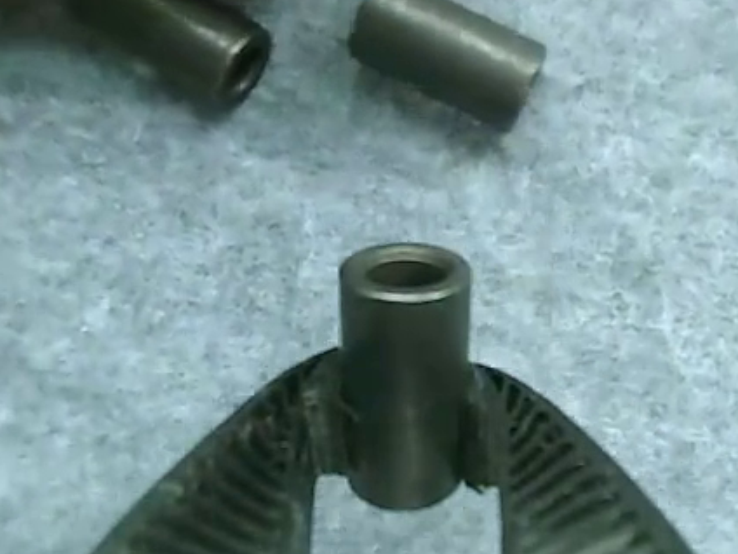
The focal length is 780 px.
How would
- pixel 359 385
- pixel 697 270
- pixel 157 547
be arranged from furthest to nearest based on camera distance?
1. pixel 697 270
2. pixel 359 385
3. pixel 157 547

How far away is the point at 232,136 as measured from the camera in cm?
16.1

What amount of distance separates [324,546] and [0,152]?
0.102 metres

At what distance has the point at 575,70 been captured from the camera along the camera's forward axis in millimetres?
153

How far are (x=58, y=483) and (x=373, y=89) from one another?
101 millimetres

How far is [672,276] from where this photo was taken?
0.501ft

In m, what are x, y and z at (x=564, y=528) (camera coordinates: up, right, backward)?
(-0.028, 0.022, -0.089)

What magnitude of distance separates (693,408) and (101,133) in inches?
5.16

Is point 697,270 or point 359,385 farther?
point 697,270

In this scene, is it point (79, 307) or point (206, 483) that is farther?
point (79, 307)

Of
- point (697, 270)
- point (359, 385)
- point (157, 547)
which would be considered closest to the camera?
point (157, 547)

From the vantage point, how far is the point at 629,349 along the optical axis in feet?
0.506

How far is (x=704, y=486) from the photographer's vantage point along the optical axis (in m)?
0.154

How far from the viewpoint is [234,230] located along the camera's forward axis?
16.2 centimetres

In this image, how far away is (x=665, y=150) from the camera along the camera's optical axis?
152mm

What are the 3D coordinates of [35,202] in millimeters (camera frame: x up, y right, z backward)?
(15, -66, -166)

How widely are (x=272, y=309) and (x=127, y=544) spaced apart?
0.077m

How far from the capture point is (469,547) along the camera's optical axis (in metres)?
0.160

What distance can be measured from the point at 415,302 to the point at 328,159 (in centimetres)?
6.4

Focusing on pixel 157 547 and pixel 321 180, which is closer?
pixel 157 547

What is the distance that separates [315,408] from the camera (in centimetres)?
11.2

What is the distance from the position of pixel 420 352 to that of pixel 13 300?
99 mm

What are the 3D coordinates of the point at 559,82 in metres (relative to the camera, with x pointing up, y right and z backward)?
(0.039, 0.038, -0.154)
